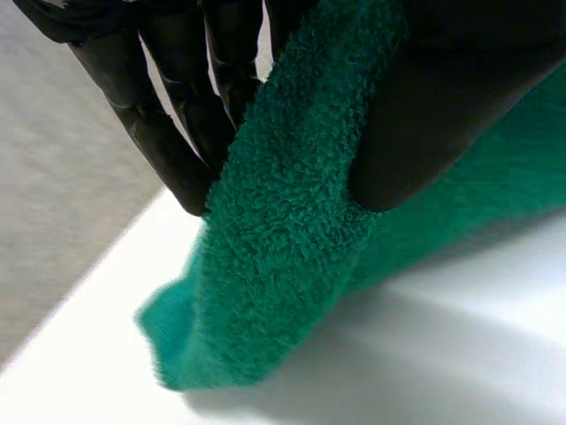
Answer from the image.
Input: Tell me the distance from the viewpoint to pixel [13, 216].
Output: Close to 437 mm.
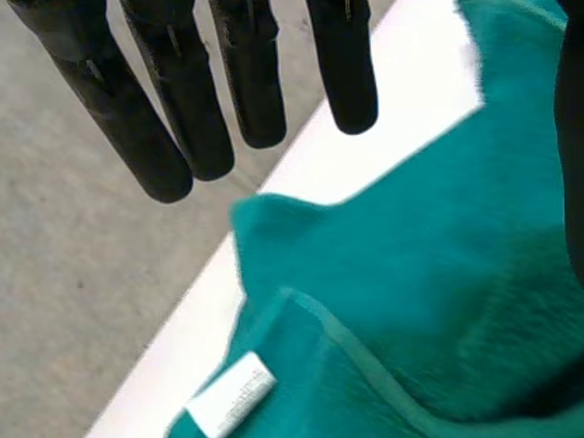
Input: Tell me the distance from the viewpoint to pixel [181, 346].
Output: Close to 562 mm.
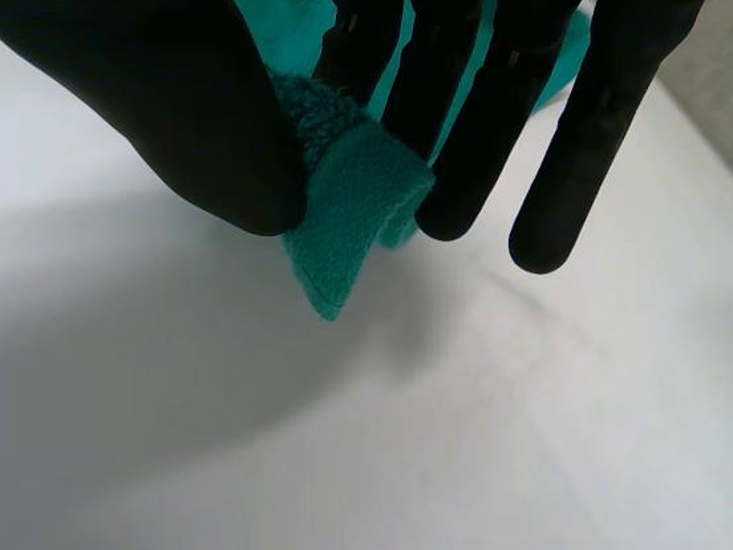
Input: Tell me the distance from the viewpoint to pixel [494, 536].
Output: Close to 162 mm.
